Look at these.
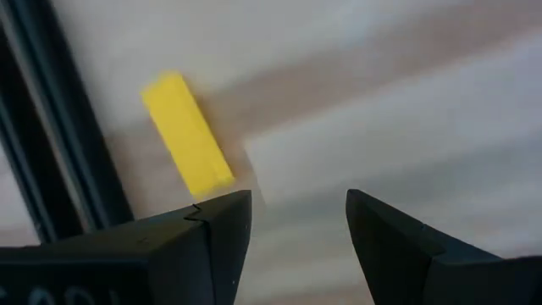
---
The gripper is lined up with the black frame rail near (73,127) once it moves 0.151 metres left and 0.009 metres up.
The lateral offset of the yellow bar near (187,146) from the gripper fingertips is 0.065 metres left.
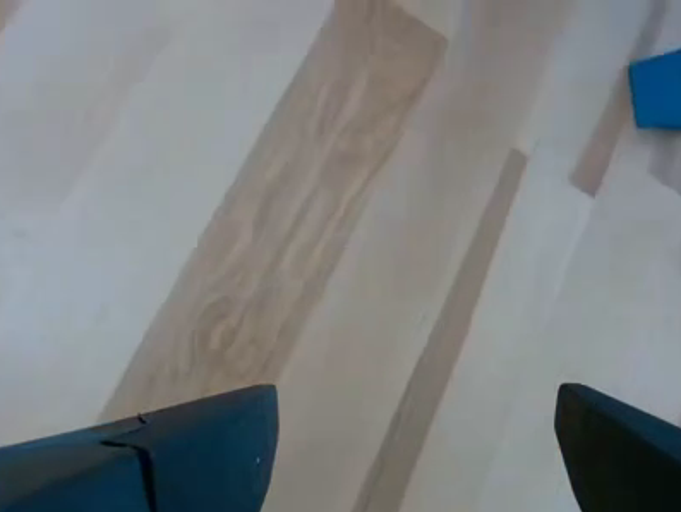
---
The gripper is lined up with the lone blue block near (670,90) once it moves 0.126 metres right and 0.066 metres up.
